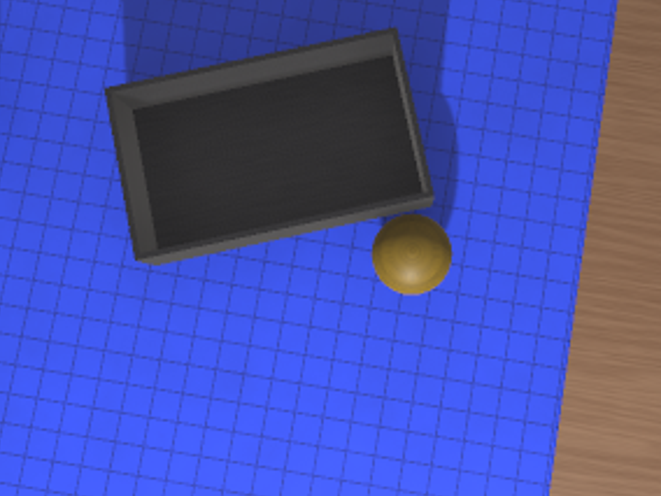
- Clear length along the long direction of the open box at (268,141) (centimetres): 19 cm
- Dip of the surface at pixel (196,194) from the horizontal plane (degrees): 0°
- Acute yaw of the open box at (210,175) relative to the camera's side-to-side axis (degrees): 12°
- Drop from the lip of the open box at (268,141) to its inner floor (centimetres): 6 cm
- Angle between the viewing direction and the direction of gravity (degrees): 5°
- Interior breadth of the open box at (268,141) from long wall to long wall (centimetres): 11 cm
